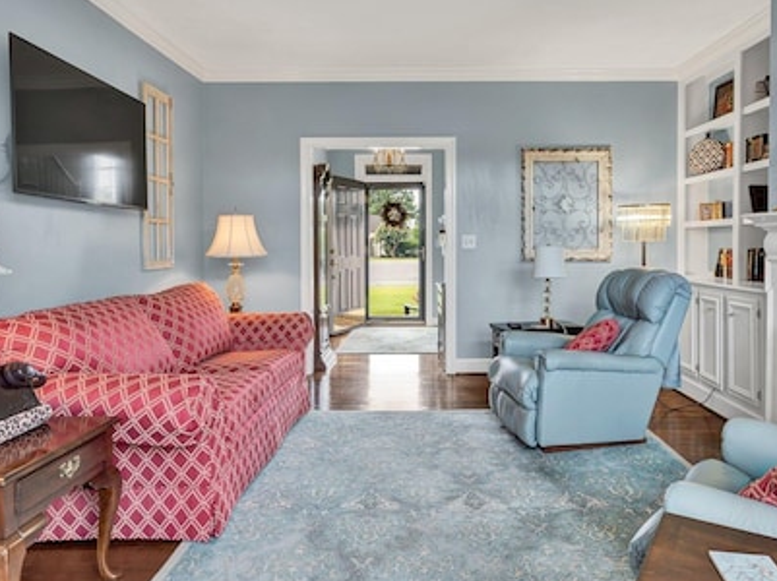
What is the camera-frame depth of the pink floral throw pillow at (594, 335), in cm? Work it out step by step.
Edge pixels: (567, 349), (618, 321)
Actual size across the view ≈ 35.2 cm
Size in pixels = √((618 - 567)² + (349 - 321)²) = 58 px
Focal length ≈ 570 px
Depth = focal length × actual size / size in pixels = 570 × 35.2 / 58 = 345.9 cm
